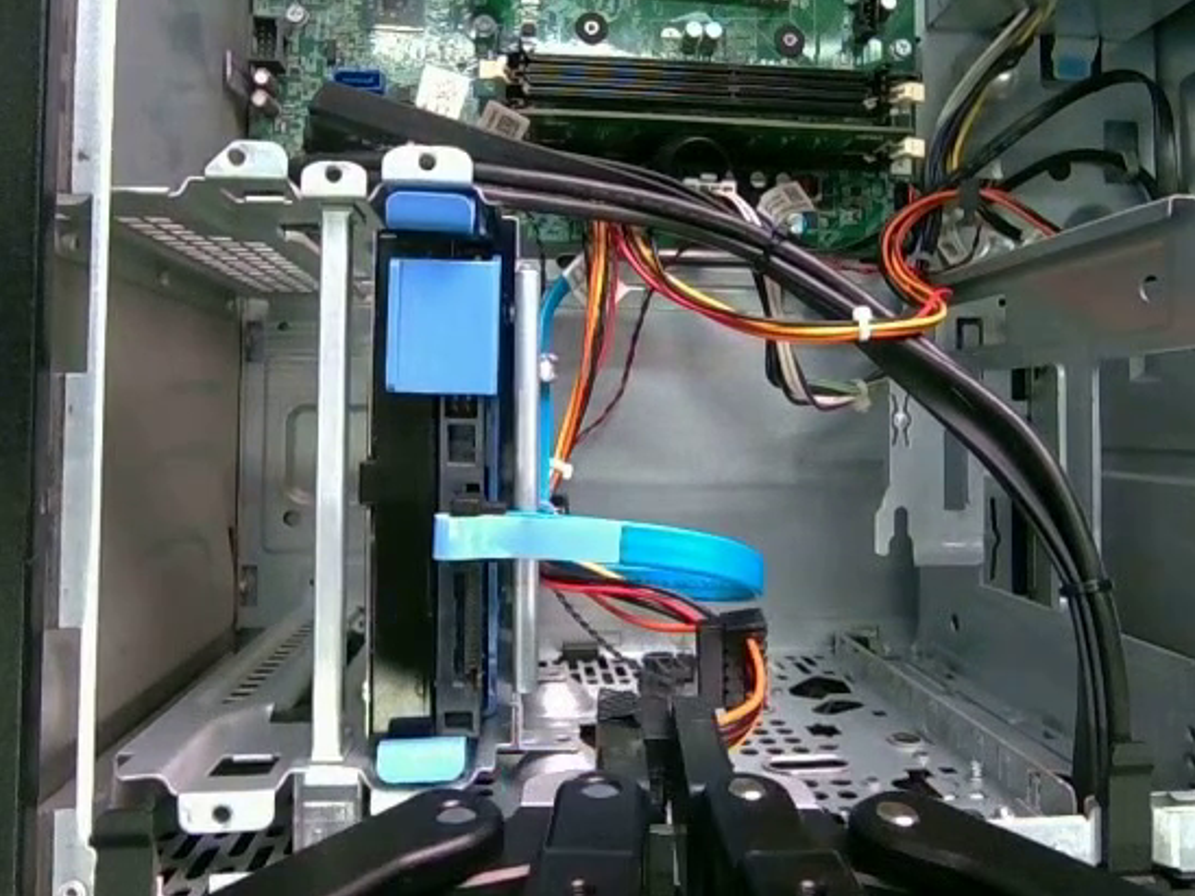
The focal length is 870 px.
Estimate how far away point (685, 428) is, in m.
0.330
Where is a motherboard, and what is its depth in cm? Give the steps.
Position in the image: (701, 18)
Opposite edges: (251, 53), (916, 53)
Span in the image = 916 - 251 = 665 px
Physical span ≈ 24.2 cm
Distance from the camera = focal length · physical span / span in the image = 870 · 24.2 / 665 = 31.7 cm
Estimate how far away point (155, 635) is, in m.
0.223
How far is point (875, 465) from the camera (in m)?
0.336
